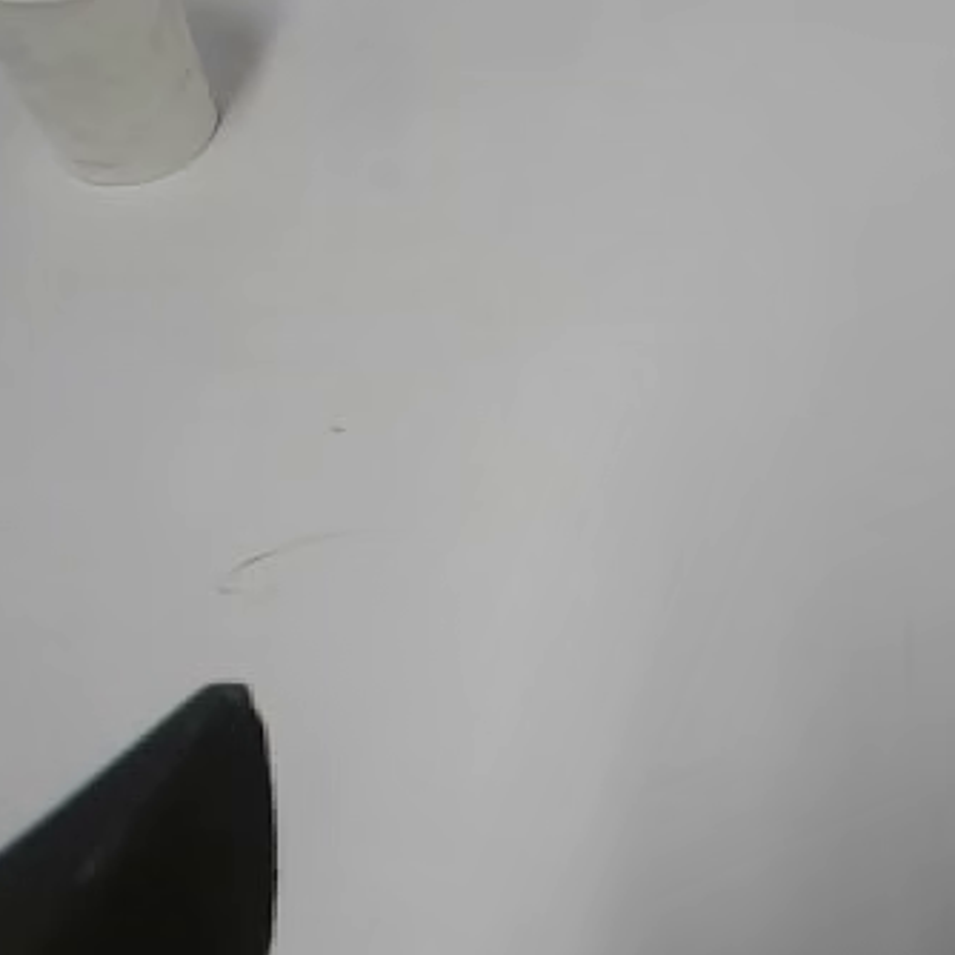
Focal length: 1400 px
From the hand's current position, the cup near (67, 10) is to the left.
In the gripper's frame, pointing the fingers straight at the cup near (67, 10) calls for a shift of 6 in to the left and 1 in up.
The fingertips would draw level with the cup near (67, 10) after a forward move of 12 in.
